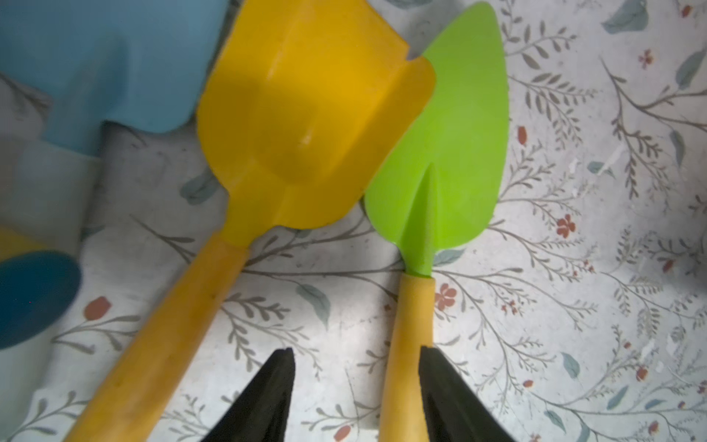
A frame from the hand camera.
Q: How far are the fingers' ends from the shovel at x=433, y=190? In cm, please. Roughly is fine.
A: 8cm
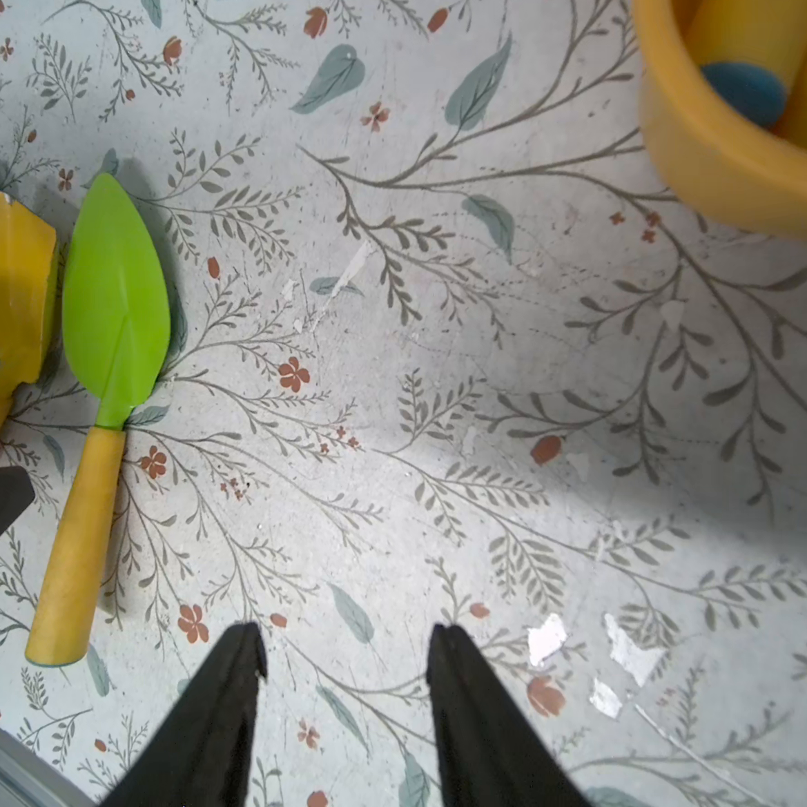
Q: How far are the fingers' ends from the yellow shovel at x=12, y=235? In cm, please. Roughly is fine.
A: 26cm
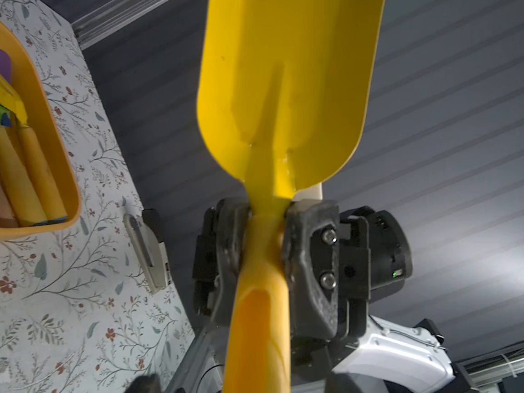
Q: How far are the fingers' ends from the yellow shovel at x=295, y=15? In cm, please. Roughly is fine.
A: 15cm
